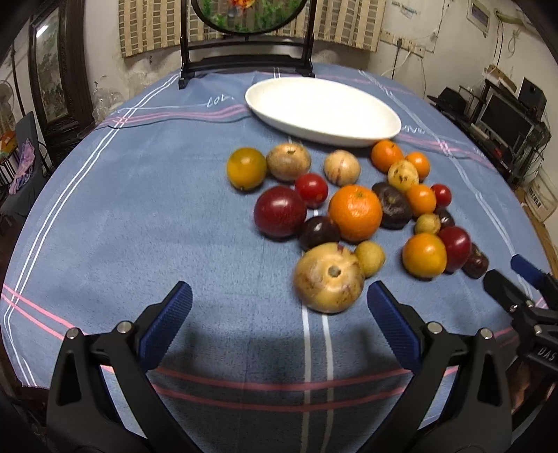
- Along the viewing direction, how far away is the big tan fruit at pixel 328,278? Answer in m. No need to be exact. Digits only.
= 0.12
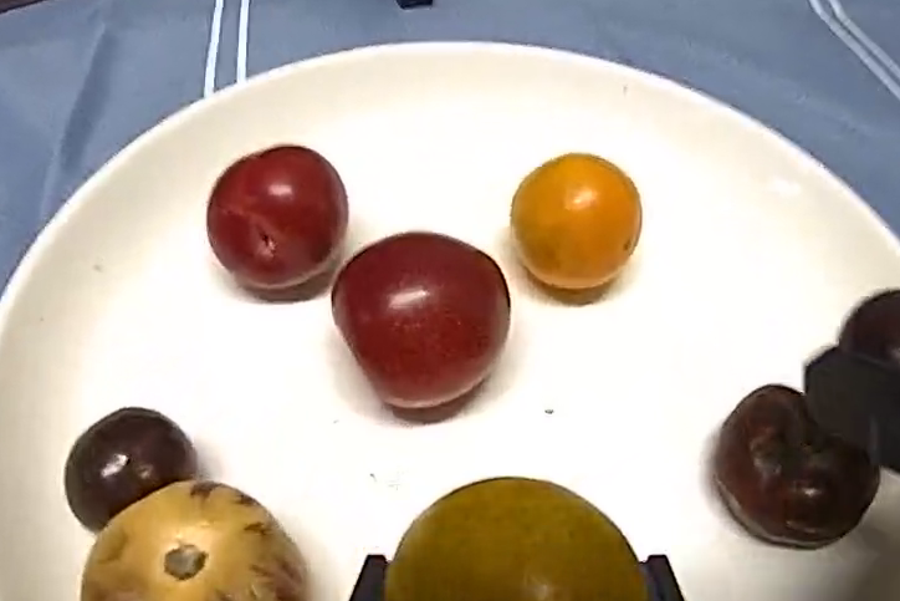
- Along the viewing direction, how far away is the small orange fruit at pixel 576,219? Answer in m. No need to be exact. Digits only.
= 0.19
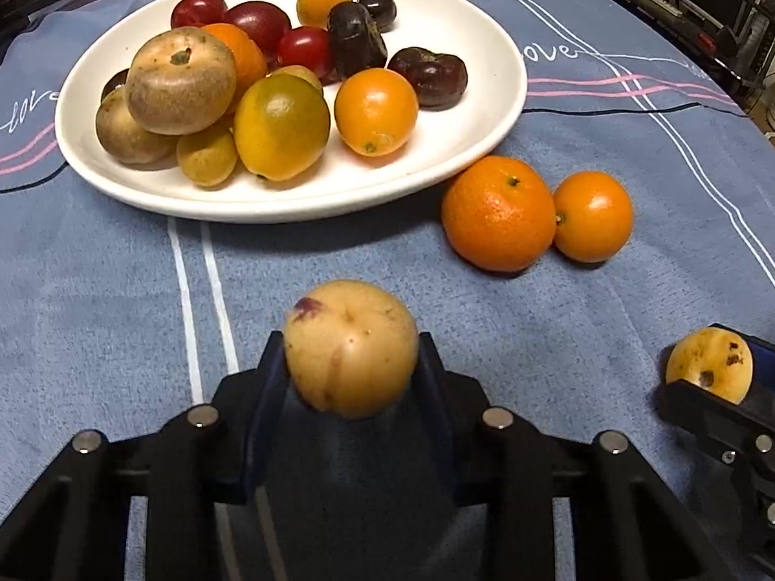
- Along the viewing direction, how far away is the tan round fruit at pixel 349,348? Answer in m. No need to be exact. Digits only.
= 0.10
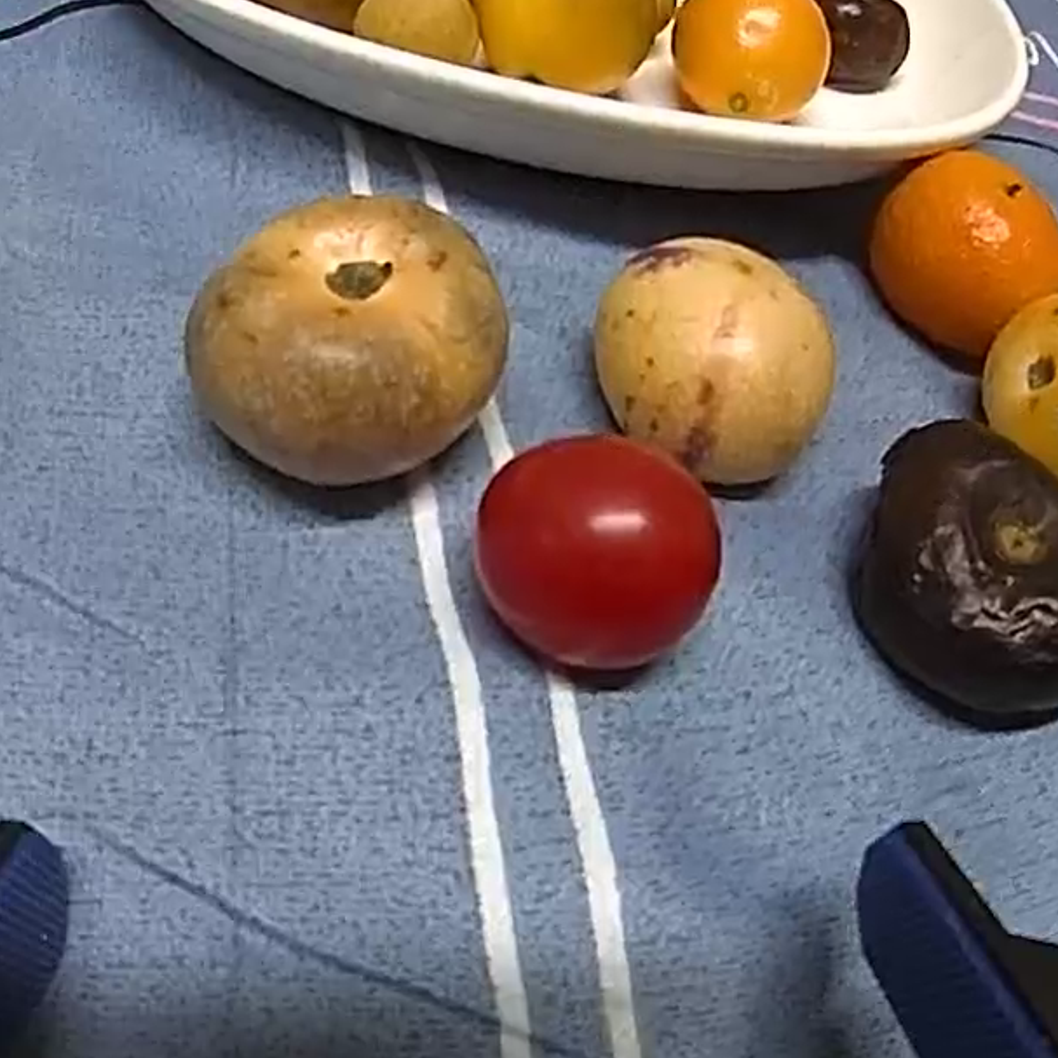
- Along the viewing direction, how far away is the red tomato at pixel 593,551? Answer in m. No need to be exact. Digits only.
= 0.13
